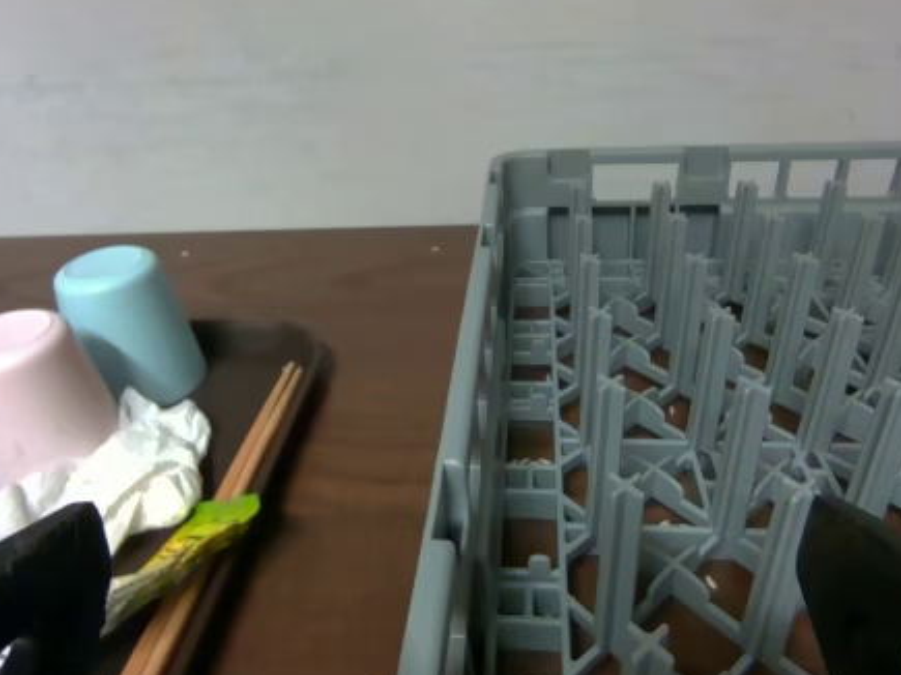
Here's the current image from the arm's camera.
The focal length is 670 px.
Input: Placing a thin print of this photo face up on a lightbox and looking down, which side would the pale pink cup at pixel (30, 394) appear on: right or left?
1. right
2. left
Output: 2
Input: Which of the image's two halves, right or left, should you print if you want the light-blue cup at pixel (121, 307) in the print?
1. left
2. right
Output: 1
